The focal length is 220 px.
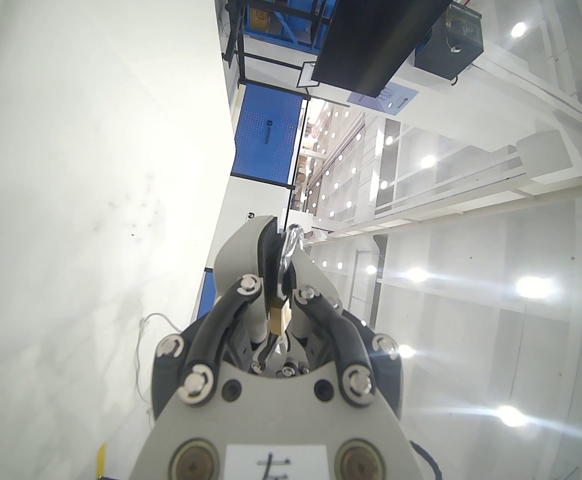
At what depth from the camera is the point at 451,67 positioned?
2.701 meters

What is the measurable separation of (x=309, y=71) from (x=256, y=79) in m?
1.095

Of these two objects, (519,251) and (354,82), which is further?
(519,251)

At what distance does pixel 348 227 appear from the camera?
8.223m

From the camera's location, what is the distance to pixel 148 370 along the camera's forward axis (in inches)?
14.38

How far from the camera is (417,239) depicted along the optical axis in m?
7.848

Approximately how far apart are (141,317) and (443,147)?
27.157 ft

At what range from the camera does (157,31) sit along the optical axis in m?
0.172

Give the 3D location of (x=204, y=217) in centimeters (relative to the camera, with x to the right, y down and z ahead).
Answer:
(-17.7, -5.0, 49.0)

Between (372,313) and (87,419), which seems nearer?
(87,419)

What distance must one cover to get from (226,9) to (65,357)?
9.507 ft

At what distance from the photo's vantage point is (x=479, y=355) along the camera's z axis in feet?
19.640

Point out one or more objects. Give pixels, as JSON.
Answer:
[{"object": "lock", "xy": [277, 318]}]

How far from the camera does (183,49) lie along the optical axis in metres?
0.220

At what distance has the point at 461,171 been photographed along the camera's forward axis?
6116mm

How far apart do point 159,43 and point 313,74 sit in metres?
2.810

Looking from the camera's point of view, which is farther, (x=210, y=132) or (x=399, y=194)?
(x=399, y=194)

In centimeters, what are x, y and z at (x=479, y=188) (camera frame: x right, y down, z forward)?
(541.5, -140.3, 568.2)
